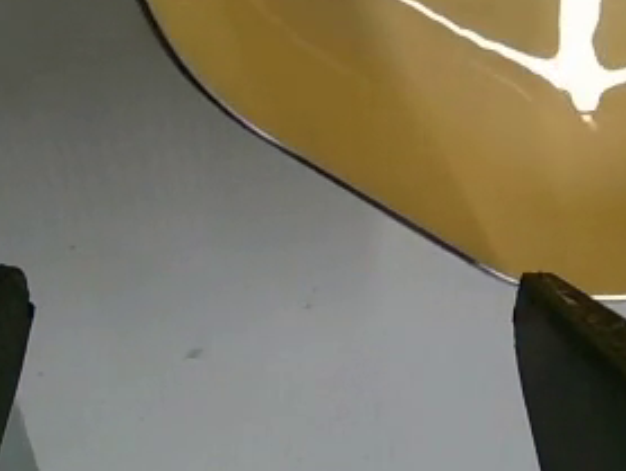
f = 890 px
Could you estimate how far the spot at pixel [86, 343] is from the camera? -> It's roughly 212 millimeters from the lens.
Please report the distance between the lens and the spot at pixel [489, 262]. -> Looks like 160 millimeters.
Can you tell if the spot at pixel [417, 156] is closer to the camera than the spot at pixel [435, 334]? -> yes
